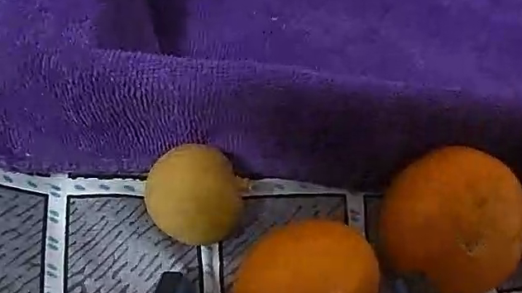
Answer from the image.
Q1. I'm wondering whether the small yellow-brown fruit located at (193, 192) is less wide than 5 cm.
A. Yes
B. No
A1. A

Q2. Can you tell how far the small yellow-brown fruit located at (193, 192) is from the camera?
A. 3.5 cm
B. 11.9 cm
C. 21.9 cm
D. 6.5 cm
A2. B

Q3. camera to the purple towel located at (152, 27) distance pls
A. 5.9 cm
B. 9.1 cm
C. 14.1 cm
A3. C

